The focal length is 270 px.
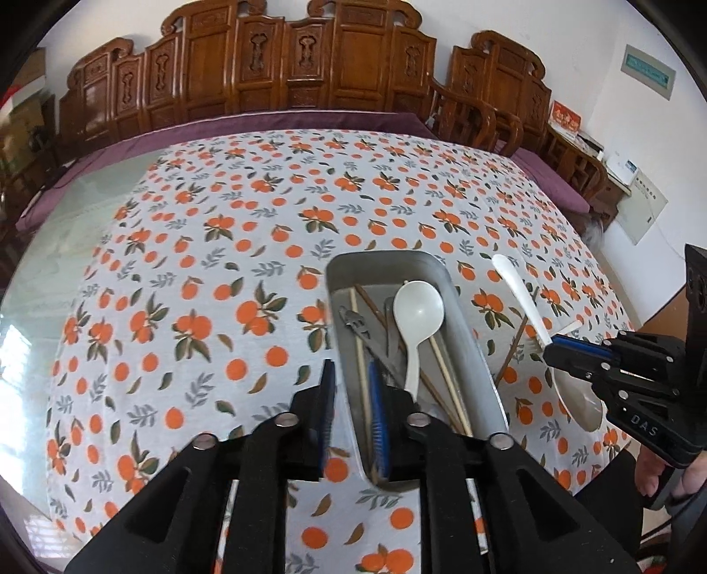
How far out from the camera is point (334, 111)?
967 millimetres

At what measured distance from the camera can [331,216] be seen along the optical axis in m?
0.37

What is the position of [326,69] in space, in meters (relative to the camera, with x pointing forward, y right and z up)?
(0.877, -0.117, 1.020)

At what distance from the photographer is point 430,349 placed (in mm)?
267

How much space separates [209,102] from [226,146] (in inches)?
30.59

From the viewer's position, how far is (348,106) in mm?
1012

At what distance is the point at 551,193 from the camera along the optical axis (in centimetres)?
83.2

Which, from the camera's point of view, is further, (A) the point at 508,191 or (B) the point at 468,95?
(B) the point at 468,95

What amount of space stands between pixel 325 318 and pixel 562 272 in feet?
1.39

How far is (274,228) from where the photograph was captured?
13.45 inches

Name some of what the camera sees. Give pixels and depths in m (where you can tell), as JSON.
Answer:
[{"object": "white ladle-spoon", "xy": [416, 314], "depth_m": 0.263}, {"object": "wall panel", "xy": [650, 73]}]

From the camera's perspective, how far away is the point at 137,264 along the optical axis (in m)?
0.28

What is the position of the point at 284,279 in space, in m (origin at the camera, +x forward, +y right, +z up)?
(0.296, -0.076, 0.024)

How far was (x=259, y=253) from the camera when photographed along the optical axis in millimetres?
314

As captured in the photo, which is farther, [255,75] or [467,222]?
[255,75]

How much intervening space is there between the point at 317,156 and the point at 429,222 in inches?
10.35

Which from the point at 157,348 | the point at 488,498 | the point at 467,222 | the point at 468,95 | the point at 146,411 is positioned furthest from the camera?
the point at 468,95

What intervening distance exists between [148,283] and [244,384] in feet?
0.62
